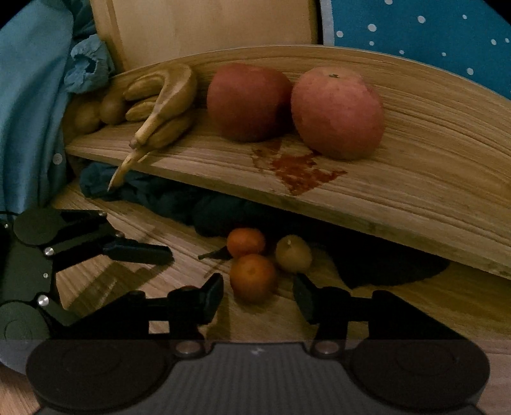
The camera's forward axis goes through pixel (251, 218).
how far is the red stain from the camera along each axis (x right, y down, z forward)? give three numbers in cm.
(2.7, -3.3, 14.6)

